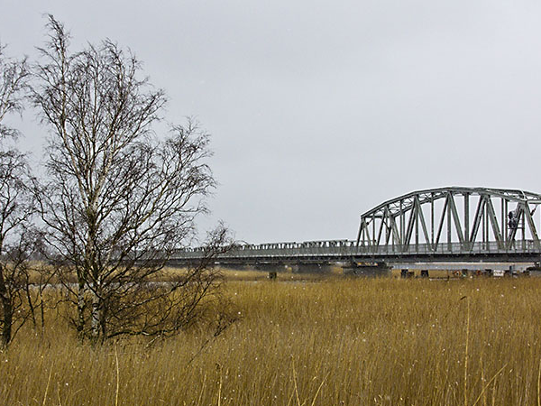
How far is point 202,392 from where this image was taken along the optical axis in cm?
392

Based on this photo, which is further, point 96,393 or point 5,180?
point 5,180

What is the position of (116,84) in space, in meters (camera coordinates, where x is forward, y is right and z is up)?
(9.64, -2.98, 2.30)

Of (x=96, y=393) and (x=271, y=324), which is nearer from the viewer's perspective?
(x=96, y=393)

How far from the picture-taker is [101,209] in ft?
28.4

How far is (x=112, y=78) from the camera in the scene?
383 inches

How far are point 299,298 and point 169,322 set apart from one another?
20.4 ft

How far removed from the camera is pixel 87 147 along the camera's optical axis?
9.12 m

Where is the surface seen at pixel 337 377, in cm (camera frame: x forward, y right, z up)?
(466, 61, -159)

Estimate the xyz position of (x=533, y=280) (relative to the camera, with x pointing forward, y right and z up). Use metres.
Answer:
(22.65, 11.26, -3.32)

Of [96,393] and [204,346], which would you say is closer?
[96,393]

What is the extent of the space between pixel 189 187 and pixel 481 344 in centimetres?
534

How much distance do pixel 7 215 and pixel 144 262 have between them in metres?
2.62

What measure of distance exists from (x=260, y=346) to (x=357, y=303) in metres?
8.17

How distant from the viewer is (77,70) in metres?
9.61

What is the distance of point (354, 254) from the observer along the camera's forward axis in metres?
57.8

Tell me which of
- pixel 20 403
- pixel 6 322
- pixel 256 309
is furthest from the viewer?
pixel 256 309

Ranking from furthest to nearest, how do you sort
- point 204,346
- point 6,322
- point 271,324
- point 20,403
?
point 271,324, point 6,322, point 204,346, point 20,403

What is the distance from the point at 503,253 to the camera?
45.5 m

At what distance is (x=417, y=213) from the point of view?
6750cm

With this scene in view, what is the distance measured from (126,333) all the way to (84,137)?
3645mm

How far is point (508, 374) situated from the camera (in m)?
5.11

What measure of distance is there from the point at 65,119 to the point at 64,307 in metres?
4.44
